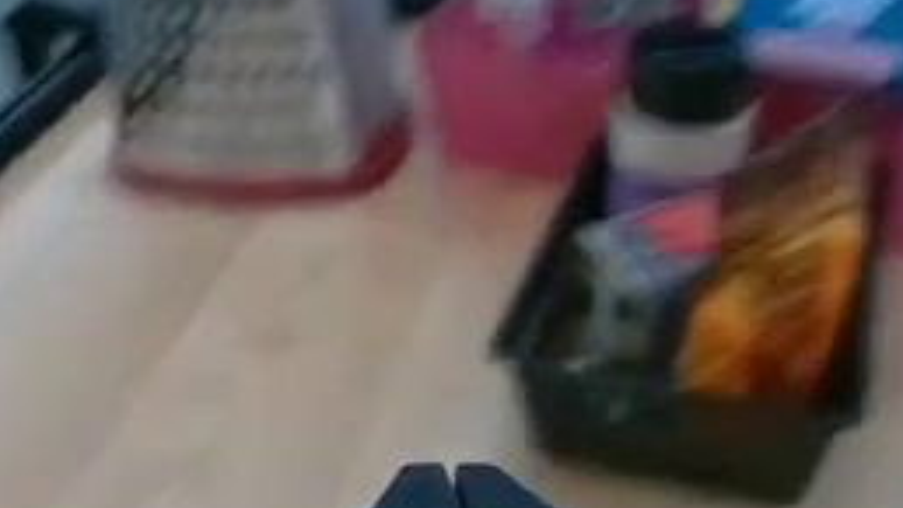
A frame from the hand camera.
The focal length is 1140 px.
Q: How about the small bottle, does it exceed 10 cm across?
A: no
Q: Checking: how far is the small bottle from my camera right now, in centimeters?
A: 38.2
